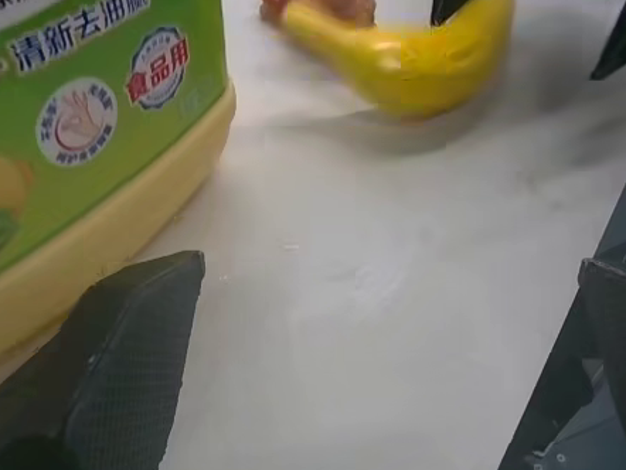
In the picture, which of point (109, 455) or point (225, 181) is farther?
point (225, 181)

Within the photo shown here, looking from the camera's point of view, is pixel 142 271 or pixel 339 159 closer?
pixel 142 271

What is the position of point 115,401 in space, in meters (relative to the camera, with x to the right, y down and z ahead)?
(-0.023, 0.019, 0.066)

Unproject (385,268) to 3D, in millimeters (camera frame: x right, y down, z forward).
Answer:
(27, 12, 206)

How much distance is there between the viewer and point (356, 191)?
0.749ft

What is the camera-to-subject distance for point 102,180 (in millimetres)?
143

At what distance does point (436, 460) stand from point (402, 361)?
0.109ft

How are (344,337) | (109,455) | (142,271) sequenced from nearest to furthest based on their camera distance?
(109,455)
(142,271)
(344,337)

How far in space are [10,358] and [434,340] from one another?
0.13 m

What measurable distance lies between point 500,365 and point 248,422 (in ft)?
0.28

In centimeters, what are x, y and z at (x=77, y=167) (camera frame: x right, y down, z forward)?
(-5.5, -1.6, 13.4)

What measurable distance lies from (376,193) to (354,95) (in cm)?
6.2

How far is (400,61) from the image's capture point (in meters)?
0.23

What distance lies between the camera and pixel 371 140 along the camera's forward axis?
24.7 centimetres

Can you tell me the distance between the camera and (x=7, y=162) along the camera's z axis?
0.12m

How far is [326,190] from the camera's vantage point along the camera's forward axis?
0.23 metres

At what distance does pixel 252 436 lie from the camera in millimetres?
168

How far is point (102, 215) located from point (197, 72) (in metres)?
0.05

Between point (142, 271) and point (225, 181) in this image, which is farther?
point (225, 181)

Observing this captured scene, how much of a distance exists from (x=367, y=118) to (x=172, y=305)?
187 millimetres

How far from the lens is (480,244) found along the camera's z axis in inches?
8.39

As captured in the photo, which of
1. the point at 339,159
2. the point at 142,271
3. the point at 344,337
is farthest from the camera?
the point at 339,159

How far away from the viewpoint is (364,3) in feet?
0.83
